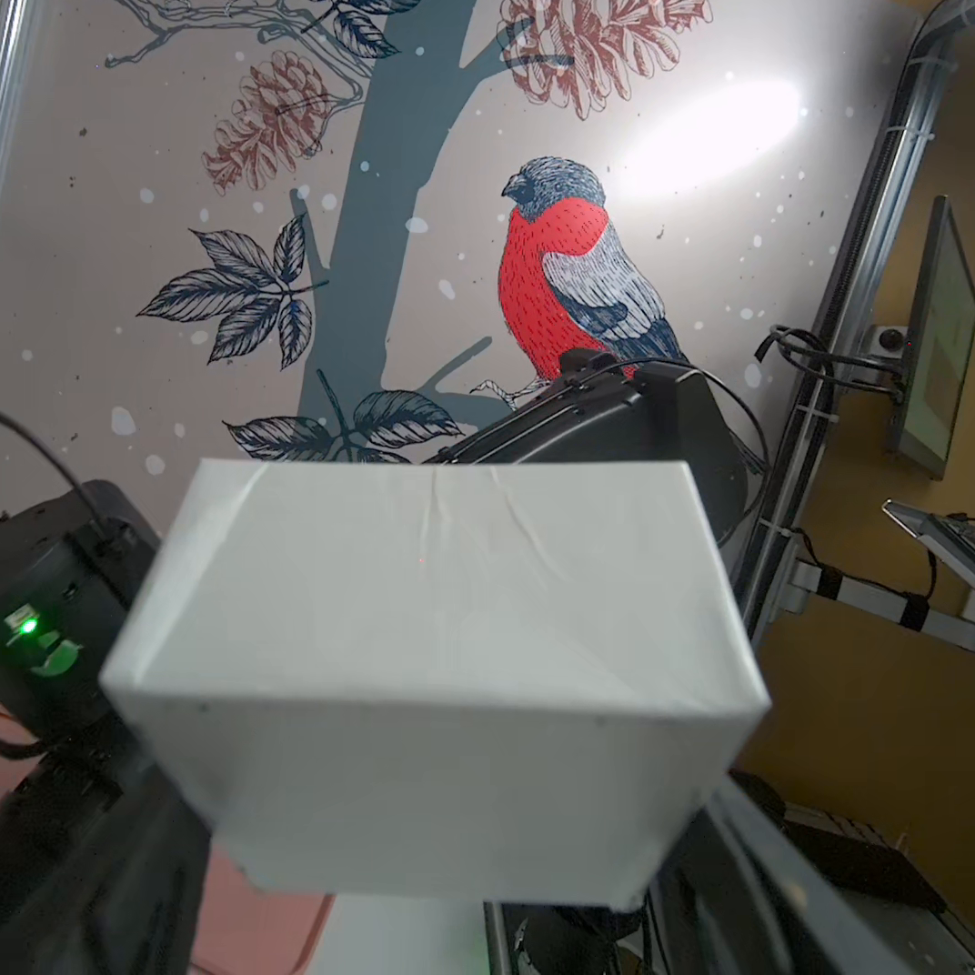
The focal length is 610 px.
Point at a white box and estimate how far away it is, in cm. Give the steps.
Location: (434, 673)
Opposite edges: (101, 682), (763, 686)
Span in pixels = √((763 - 101)² + (686 - 682)²) = 662 px
Real span ≈ 7.1 cm
Distance = focal length × real span / span in pixels = 610 × 7.1 / 662 = 6.5 cm
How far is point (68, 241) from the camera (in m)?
0.72
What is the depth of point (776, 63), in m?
0.70
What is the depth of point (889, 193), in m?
0.70
